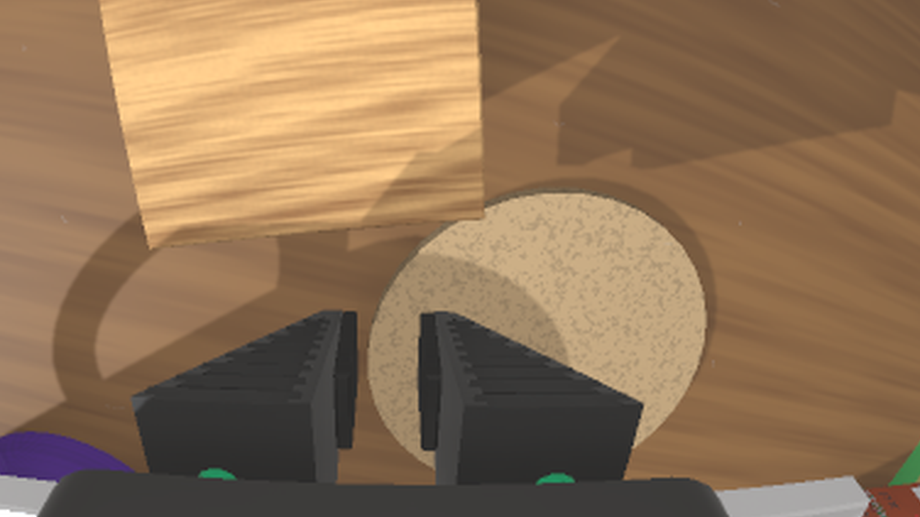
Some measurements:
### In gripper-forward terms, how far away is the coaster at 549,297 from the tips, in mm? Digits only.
40

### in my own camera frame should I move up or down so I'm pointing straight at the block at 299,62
up

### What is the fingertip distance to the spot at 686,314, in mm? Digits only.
88

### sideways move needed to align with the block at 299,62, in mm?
10 to the left

